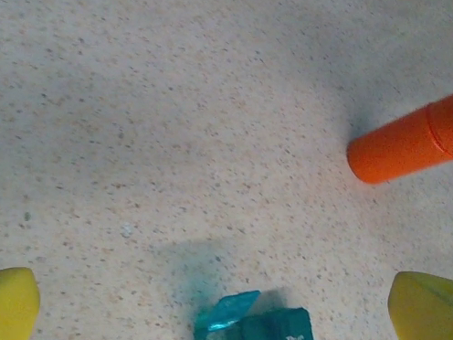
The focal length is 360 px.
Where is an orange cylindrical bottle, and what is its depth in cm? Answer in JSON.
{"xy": [447, 130], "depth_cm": 27.6}
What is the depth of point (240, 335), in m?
0.238
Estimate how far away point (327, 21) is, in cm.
42.5
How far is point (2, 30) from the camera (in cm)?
25.5
